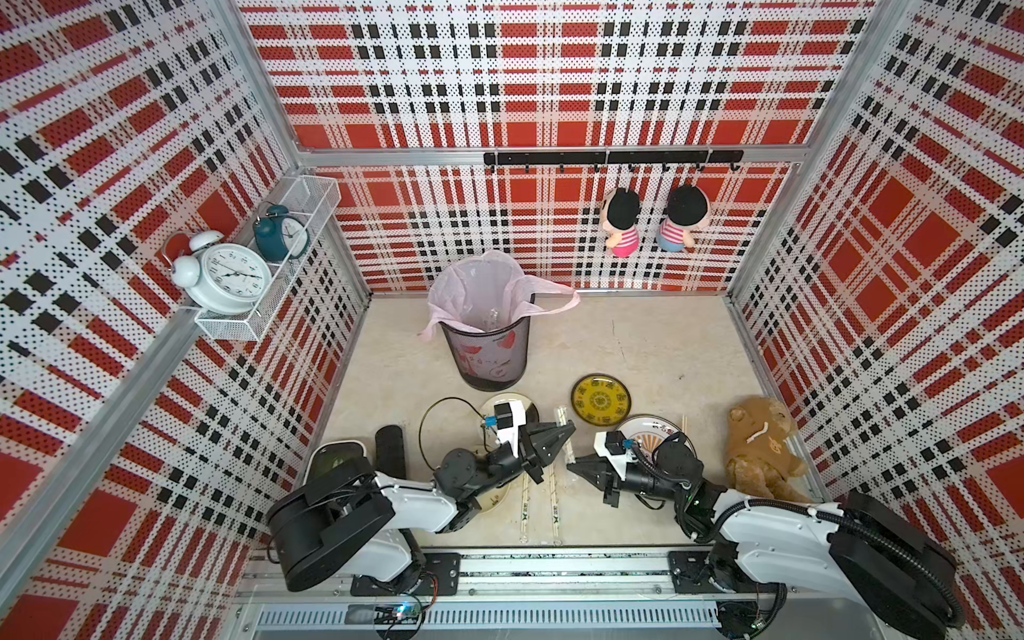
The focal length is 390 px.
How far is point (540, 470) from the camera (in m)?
0.640
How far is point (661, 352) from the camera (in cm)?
108.2
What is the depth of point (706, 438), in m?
0.939
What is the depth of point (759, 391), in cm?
100.6
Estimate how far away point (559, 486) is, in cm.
84.8
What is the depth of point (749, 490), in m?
0.744
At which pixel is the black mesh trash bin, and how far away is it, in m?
(488, 360), 0.891 m
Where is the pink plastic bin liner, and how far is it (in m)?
(490, 291), 0.964 m
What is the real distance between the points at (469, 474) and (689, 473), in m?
0.338
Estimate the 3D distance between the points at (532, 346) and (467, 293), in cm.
26.1
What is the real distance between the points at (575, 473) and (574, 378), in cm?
33.2
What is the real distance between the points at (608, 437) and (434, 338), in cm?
42.8
